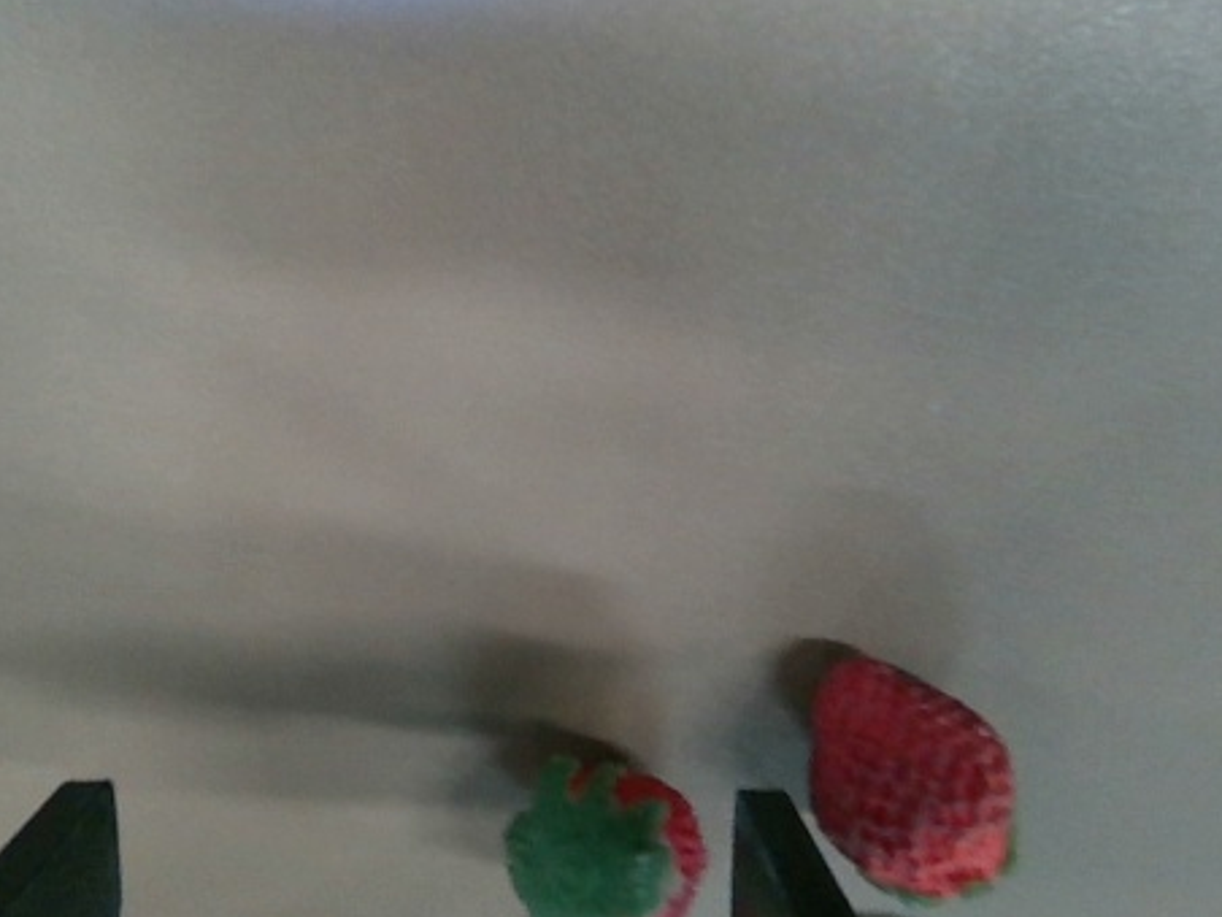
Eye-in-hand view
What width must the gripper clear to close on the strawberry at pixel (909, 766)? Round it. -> roughly 1 in
